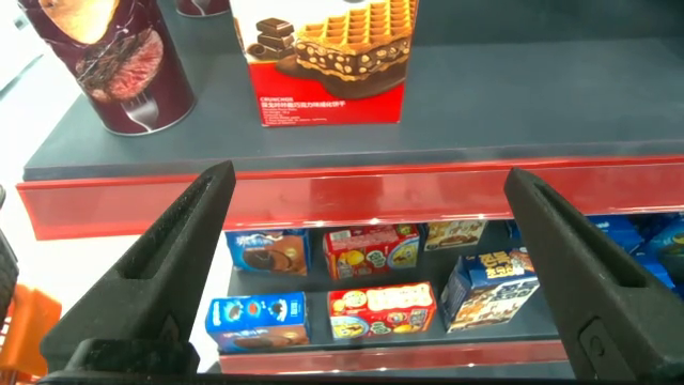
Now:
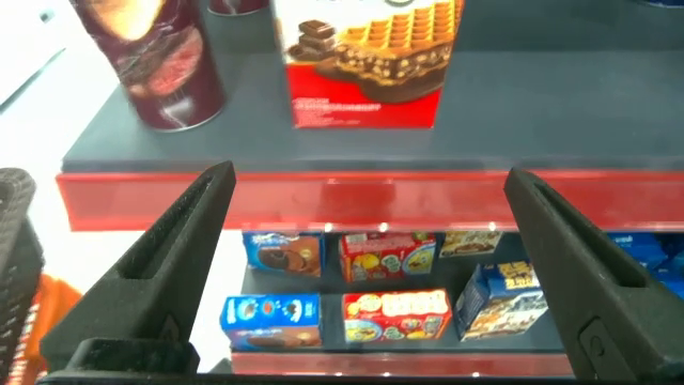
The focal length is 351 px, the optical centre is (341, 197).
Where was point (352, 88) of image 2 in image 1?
[315, 85]
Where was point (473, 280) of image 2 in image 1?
[456, 272]
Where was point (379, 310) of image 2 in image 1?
[365, 306]
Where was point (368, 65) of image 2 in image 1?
[329, 62]
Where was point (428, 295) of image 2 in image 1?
[412, 289]
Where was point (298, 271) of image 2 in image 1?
[284, 270]
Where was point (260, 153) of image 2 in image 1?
[226, 154]
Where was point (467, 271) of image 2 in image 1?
[449, 262]
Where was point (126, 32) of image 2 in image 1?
[82, 36]
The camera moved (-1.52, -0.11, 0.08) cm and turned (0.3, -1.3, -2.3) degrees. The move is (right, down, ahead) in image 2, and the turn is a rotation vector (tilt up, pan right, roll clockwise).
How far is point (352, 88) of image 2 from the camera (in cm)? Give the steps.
Same point in image 1: (315, 85)
Lens distortion: small
Corrected for the turn = (315, 85) rotated by (-0.3, 1.3, 2.3) degrees = (327, 86)
Disparity in x = 327 - 352 = -25 px
Pixels from centre = 327 - 341 = -14 px
Depth = (focal length · move right - pixels from centre · move ahead) / disparity = (351 · (-1.52) - (-14) · 0.08) / (-25) = (-533.52 - (-1.12)) / (-25) = -532.4 / (-25) = 21.3 cm
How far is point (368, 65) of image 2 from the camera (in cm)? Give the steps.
Same point in image 1: (329, 62)
Lens distortion: small
Corrected for the turn = (329, 62) rotated by (-0.3, 1.3, 2.3) degrees = (342, 64)
Disparity in x = 342 - 368 = -26 px
Pixels from centre = 342 - 341 = 1 px
Depth = (focal length · move right - pixels from centre · move ahead) / disparity = (351 · (-1.52) - 1 · 0.08) / (-26) = (-533.52 - 0.08) / (-26) = -533.6 / (-26) = 20.5 cm
